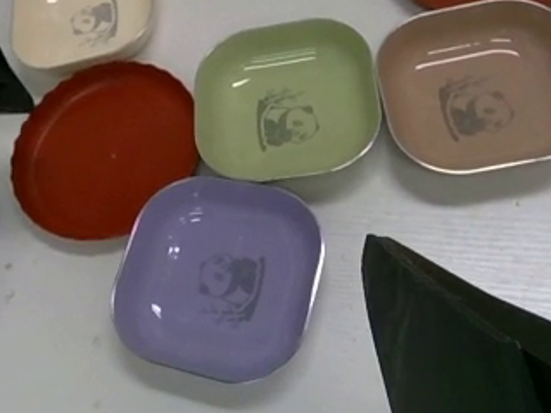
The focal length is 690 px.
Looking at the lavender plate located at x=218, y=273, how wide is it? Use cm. 14.0 cm
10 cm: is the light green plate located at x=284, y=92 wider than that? yep
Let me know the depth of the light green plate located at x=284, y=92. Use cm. 57.5 cm
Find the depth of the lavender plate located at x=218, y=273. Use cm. 51.5 cm
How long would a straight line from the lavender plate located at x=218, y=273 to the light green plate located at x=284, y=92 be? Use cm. 16.5 cm
